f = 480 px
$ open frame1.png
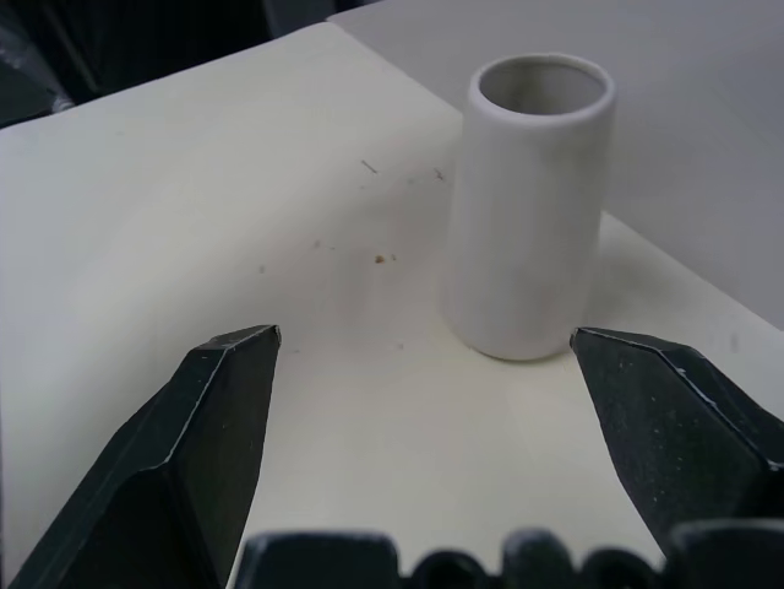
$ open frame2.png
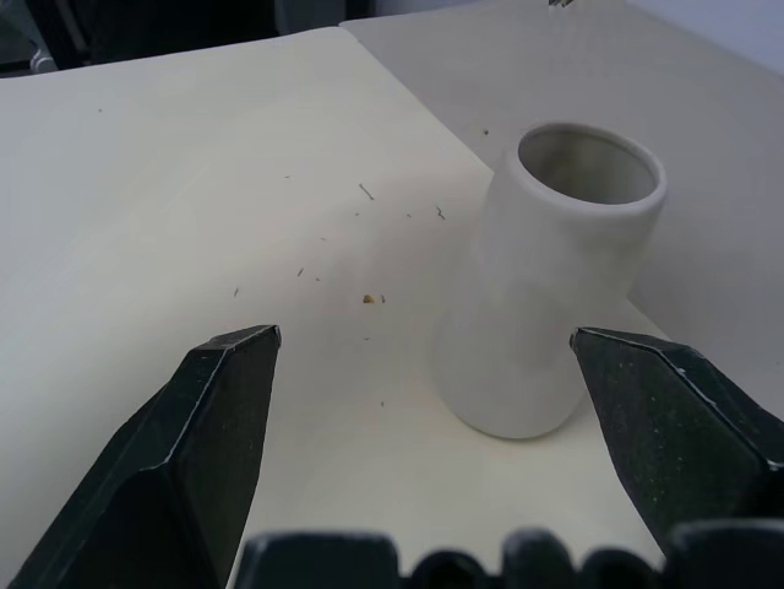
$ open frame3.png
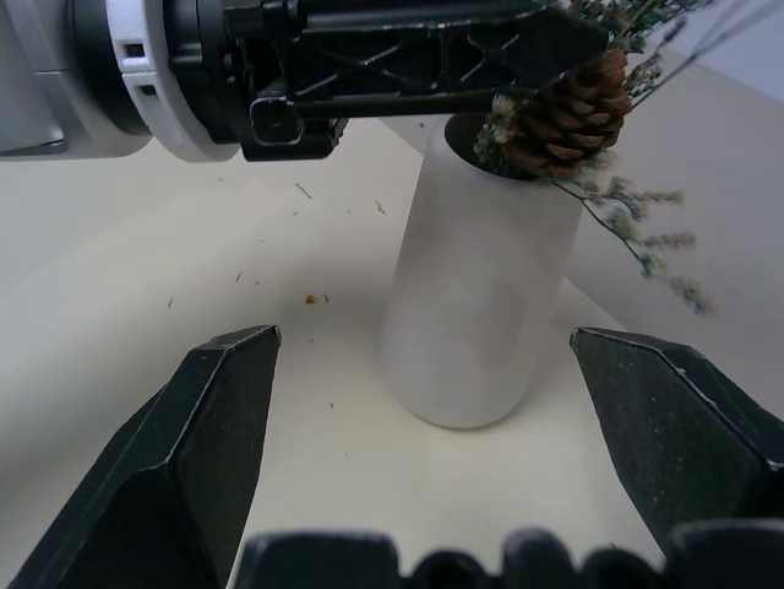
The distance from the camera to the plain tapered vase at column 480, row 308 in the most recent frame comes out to 0.199 m.
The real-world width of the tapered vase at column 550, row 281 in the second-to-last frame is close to 0.065 m.
